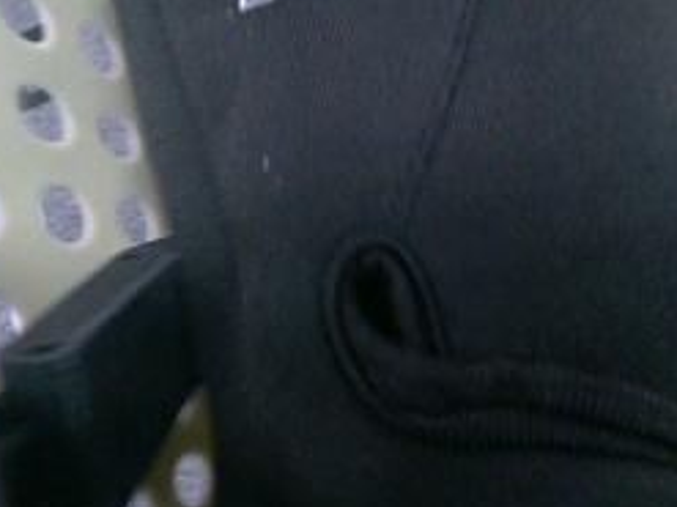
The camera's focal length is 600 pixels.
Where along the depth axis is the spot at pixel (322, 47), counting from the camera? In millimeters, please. 87mm
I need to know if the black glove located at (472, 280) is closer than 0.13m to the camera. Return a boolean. true
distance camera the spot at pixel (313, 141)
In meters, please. 0.08m
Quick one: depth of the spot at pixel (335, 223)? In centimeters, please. 8cm
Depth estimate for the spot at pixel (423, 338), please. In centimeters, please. 8cm
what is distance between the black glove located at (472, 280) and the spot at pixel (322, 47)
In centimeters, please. 4cm
